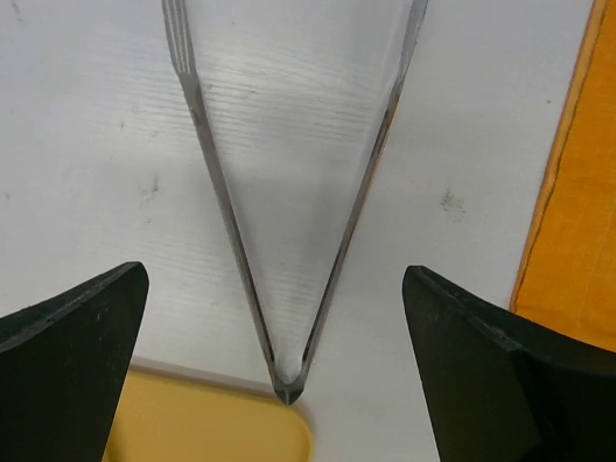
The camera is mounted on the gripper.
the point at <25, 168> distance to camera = 28.2 cm
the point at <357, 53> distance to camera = 27.9 cm
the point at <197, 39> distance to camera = 27.2 cm
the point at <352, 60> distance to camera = 27.9 cm
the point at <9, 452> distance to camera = 7.9 cm
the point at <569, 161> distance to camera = 29.8 cm
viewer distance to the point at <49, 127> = 27.8 cm
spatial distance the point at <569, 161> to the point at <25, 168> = 35.1 cm
